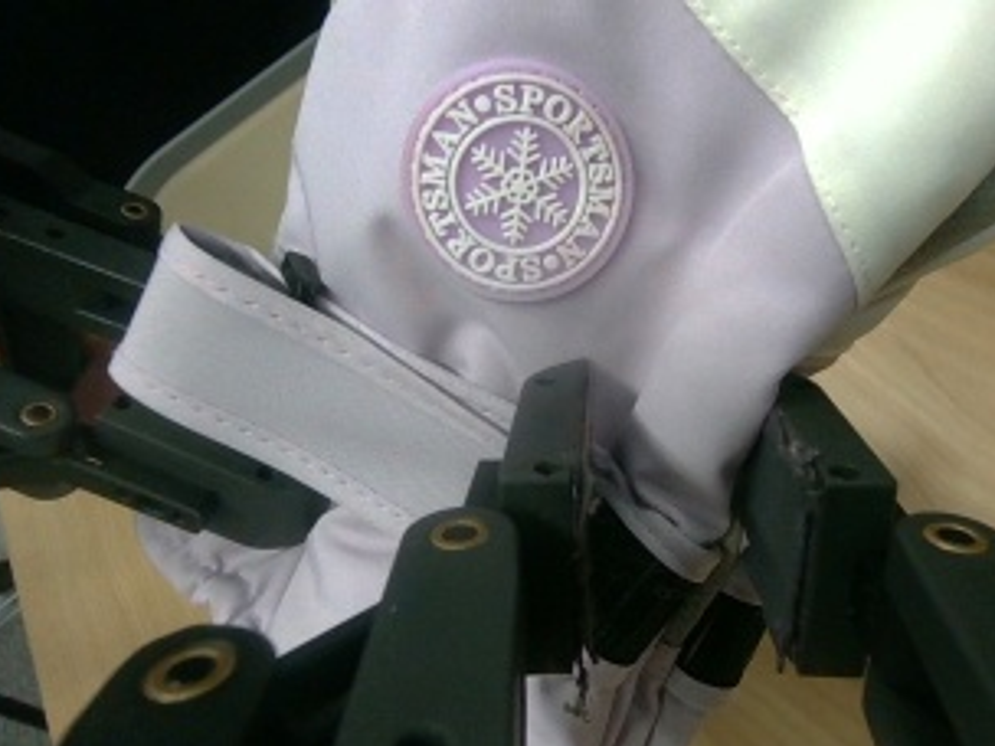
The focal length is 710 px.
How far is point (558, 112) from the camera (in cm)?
8.3
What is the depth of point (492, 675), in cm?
5.1
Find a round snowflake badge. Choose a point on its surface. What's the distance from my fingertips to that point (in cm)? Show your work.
Where the fingertips would meet: pixel (650, 433), depth: about 11.2 cm
Round snowflake badge: pixel (522, 158), depth: about 8.5 cm
Ahead = object depth - fingertip depth = 8.5 - 11.2 = -2.7 cm
Right of the fingertips: about -1.7 cm
Down from the fingertips: about -3.4 cm
Straight-line distance = sqrt(ahead^2 + right^2 + down^2) = sqrt((-2.7)^2 + (-1.7)^2 + (-3.4)^2) = 4.7 cm
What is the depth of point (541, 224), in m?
0.088
